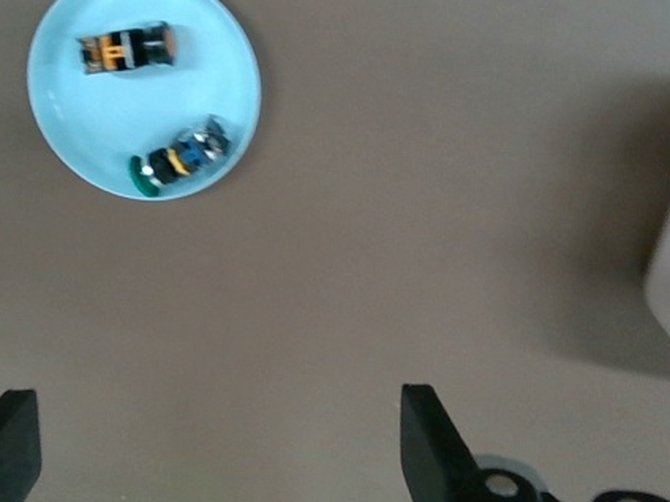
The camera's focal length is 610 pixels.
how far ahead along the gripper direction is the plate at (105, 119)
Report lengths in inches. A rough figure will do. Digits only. 14
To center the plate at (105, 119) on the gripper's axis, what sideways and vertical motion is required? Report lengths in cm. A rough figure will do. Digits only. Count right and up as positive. [-12, 7]
